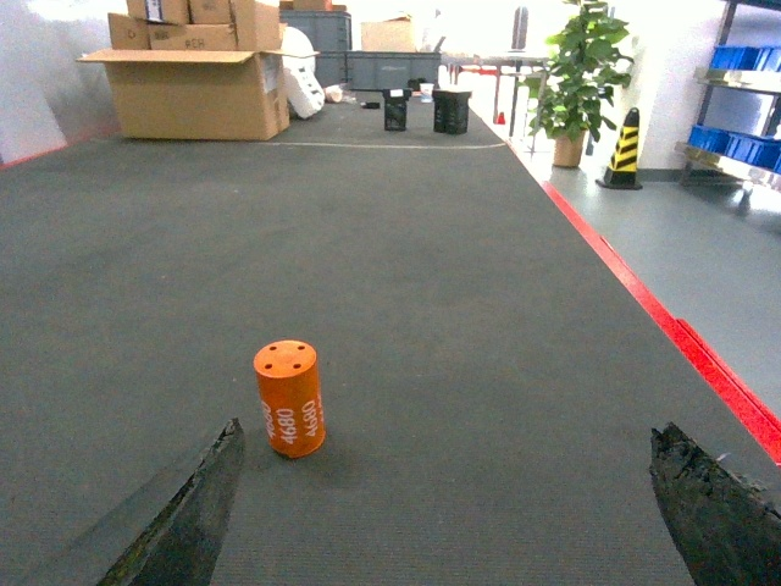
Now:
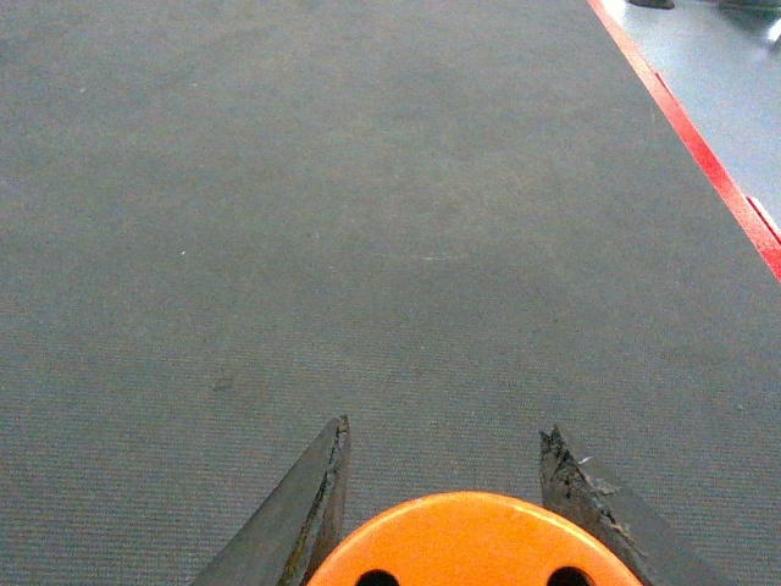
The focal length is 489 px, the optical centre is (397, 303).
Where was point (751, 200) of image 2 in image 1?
[679, 321]
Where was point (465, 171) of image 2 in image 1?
[448, 314]
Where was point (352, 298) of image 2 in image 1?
[360, 404]
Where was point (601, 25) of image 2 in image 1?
[556, 206]
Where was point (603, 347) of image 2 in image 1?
[556, 429]
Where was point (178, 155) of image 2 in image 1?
[231, 316]
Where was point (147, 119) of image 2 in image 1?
[208, 293]
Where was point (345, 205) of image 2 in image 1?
[356, 342]
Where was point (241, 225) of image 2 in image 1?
hidden
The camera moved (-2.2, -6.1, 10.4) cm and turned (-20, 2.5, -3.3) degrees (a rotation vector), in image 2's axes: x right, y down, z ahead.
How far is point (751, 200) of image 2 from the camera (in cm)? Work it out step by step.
Same point in image 1: (679, 321)
Lens distortion: small
With the camera's turn undone = (679, 321) rotated by (20, -2.5, 3.3) degrees = (666, 163)
Shift in x = 666 - 751 = -85 px
Pixels from centre = 666 - 397 = 269 px
Depth = (focal length * move right - pixels from centre * move ahead) / shift = (489 * (-2.2) - 269 * 10.4) / (-85) = (-1075.8 - 2797.6) / (-85) = -3873.4 / (-85) = 45.6 cm
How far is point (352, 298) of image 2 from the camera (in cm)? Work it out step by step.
Same point in image 1: (360, 404)
Lens distortion: small
With the camera's turn undone = (360, 404) rotated by (20, -2.5, 3.3) degrees = (338, 229)
Shift in y = 229 - 298 = -69 px
Pixels from centre = 229 - 303 = -74 px
Depth = (focal length * move down - pixels from centre * move ahead) / shift = (489 * (-6.1) - (-74) * 10.4) / (-69) = (-2982.9 - (-769.6)) / (-69) = -2213.3 / (-69) = 32.1 cm
